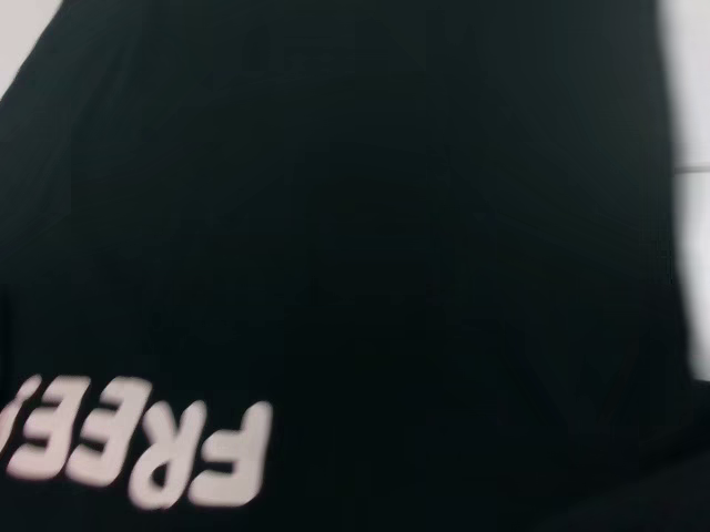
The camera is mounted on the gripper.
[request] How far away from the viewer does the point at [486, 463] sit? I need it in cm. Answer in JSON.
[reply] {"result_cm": 27.0}
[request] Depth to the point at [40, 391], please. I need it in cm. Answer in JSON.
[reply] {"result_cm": 38.2}
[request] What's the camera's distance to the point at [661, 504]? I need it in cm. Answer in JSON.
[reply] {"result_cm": 23.9}
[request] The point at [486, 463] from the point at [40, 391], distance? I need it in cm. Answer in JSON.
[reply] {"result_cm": 25.7}
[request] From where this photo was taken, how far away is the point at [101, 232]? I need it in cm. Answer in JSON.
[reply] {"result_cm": 44.4}
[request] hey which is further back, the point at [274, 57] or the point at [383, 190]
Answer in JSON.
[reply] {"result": "point at [274, 57]"}
